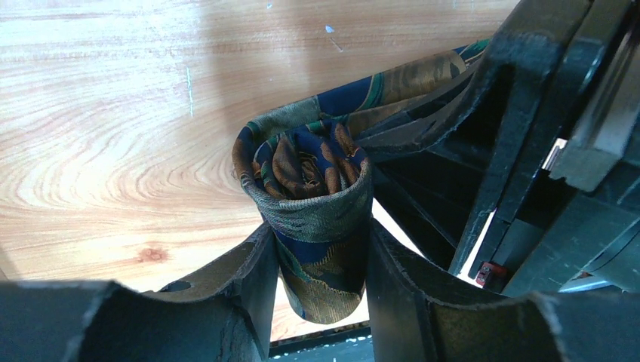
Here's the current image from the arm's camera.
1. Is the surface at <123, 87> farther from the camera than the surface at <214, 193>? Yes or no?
no
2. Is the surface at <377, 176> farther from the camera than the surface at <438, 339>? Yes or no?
yes
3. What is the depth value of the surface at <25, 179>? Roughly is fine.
around 15 cm
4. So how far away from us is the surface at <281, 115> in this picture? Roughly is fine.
around 16 cm
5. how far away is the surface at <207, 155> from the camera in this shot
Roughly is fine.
around 17 cm
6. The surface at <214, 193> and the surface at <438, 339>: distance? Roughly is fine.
around 15 cm
